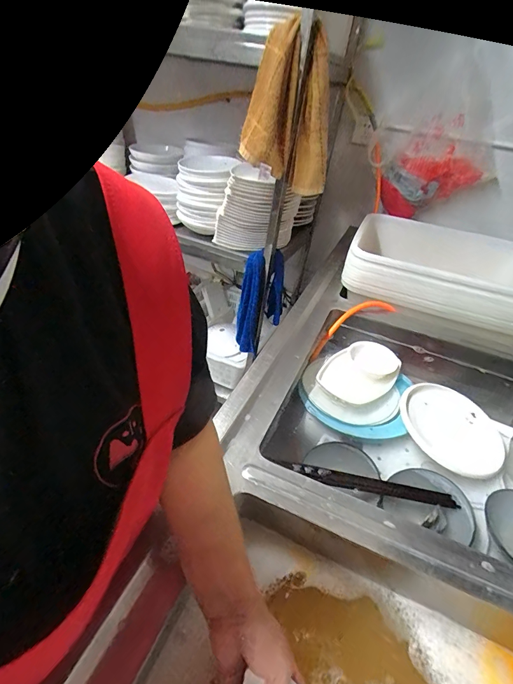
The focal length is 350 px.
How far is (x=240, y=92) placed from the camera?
0.913 metres

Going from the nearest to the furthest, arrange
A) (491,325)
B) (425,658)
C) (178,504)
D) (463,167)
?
(178,504), (425,658), (491,325), (463,167)

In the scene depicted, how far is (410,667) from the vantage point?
439mm

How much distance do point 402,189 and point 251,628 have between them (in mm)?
1329

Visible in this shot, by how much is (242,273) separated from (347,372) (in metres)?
0.521

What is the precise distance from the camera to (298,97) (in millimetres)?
904

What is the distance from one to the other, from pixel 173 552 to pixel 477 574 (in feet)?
1.242

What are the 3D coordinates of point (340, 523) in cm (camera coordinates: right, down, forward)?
(11.3, 24.5, 48.0)

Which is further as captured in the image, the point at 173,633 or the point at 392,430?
the point at 392,430

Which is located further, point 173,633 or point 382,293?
point 382,293

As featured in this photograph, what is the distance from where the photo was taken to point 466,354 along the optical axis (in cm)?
85.1

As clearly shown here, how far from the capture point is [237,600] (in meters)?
0.372

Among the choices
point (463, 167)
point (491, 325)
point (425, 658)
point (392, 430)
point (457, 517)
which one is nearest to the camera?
point (425, 658)

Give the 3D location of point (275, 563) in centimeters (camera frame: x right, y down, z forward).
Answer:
(2.7, 31.9, 51.0)

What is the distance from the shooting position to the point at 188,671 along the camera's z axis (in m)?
0.407

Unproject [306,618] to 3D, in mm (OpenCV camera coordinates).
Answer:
(66, 363, 466)

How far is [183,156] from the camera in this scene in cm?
137.8

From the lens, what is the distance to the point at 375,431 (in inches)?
26.97

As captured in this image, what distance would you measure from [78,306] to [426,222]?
1.262m

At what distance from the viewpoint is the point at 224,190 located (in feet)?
3.499

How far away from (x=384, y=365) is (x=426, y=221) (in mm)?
676

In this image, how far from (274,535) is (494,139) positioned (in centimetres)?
139.4
